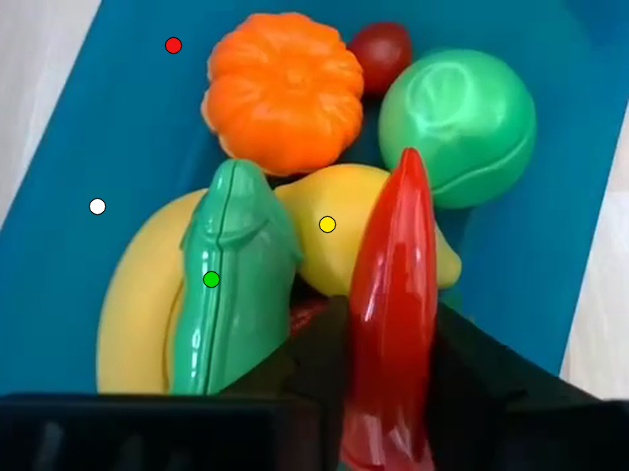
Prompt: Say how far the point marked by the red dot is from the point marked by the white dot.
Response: 66 millimetres

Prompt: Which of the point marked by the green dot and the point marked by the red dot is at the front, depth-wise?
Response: the point marked by the green dot

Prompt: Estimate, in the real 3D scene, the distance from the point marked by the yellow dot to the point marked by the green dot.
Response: 35 millimetres

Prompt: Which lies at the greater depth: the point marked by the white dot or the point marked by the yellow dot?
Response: the point marked by the white dot

